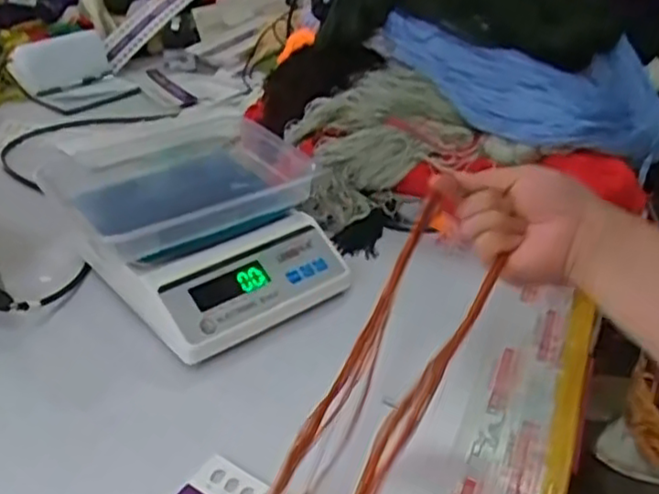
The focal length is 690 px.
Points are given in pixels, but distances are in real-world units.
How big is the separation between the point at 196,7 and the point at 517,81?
703 millimetres

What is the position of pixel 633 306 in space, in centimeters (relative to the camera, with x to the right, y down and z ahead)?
(18.6, 3.6, 42.1)

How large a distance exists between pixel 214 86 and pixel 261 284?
57.7cm

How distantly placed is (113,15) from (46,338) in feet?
2.668

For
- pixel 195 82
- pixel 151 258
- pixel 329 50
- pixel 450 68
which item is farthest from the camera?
pixel 195 82

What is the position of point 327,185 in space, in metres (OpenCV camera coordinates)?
(-0.003, -0.069, 0.773)

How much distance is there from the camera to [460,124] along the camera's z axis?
775 mm

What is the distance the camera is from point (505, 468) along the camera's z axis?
1.717 ft

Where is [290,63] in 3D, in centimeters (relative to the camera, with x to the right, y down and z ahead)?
(-5.1, -24.1, 90.5)

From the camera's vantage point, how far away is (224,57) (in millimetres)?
1172

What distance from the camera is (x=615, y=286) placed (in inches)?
16.75

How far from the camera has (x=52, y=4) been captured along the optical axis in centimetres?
124.2

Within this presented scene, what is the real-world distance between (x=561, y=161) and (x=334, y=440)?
0.446 metres

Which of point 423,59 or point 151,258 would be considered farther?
point 423,59

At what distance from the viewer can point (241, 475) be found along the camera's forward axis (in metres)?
0.502

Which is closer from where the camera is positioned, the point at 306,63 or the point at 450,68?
the point at 450,68

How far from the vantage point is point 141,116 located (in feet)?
3.393

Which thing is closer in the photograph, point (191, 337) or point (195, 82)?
point (191, 337)

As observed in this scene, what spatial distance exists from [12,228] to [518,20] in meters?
0.579

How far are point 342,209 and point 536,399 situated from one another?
1.012ft

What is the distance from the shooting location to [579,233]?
455 mm

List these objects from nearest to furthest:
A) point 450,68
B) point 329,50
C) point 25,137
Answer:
point 450,68 < point 329,50 < point 25,137

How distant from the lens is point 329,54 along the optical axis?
85.7 cm
